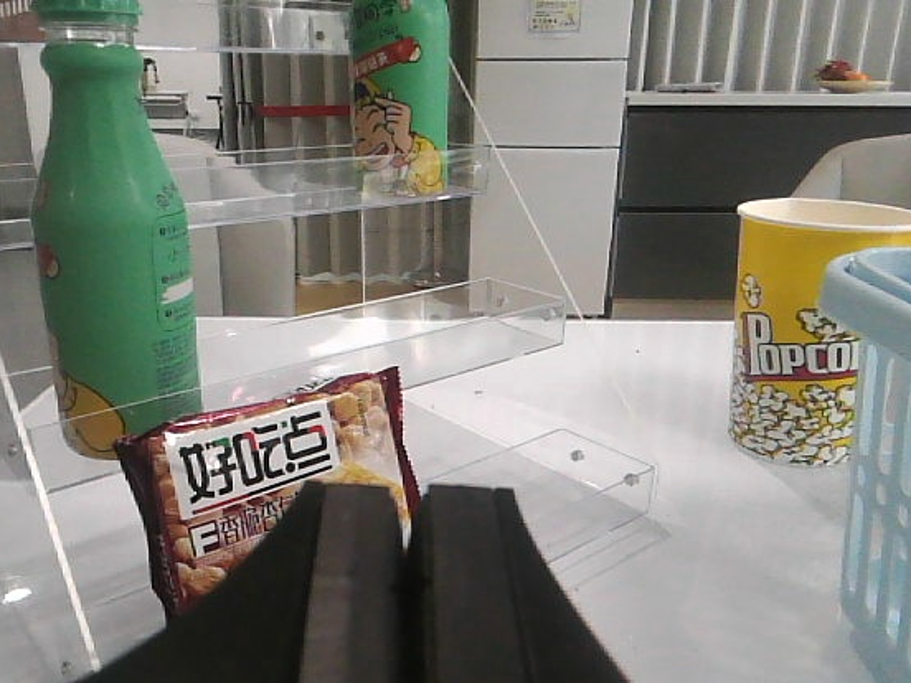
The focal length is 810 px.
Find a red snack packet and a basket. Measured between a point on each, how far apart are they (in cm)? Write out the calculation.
Red snack packet: at (215, 477), depth ≈ 34.9 cm
Basket: at (878, 289), depth ≈ 32.8 cm
Gap in the image plane ≈ 28.3 cm
Depth gap = 34.9 - 32.8 = 2.1 cm
Total distance = √(gap in the image plane² + depth gap²) = √(28.3² + 2.1²) = 28.4 cm
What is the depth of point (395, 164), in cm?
51.7
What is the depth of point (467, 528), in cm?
9.9
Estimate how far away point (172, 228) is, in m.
0.359
